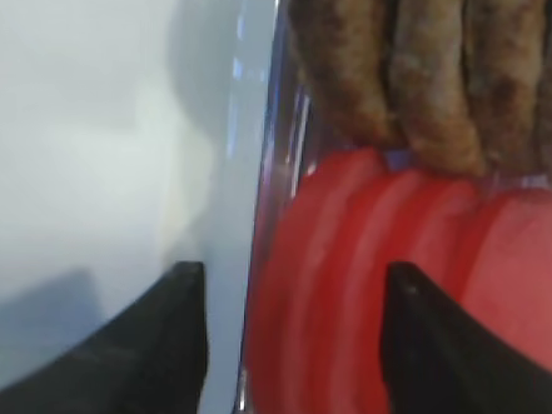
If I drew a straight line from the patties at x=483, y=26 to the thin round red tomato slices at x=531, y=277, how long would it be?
Looks like 91 mm.
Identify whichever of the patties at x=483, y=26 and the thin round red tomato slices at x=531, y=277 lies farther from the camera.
The thin round red tomato slices.
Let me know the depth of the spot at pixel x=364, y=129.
Looks like 142 mm.
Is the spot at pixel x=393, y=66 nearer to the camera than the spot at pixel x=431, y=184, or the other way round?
It looks like the spot at pixel x=393, y=66 is nearer.
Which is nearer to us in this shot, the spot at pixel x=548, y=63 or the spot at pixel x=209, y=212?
Should be the spot at pixel x=548, y=63.
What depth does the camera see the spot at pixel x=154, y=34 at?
Maybe 178 mm.
